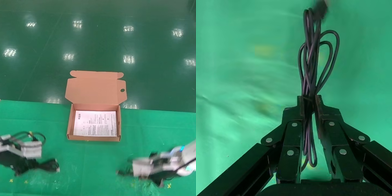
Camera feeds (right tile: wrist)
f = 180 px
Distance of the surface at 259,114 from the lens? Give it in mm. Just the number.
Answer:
206
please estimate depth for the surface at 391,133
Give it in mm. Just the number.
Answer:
246
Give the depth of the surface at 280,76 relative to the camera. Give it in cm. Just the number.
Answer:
19.8
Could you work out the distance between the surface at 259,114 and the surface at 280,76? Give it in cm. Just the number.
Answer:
5.0
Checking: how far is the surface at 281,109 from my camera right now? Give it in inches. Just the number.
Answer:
8.2
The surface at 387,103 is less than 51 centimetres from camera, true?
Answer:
Yes.
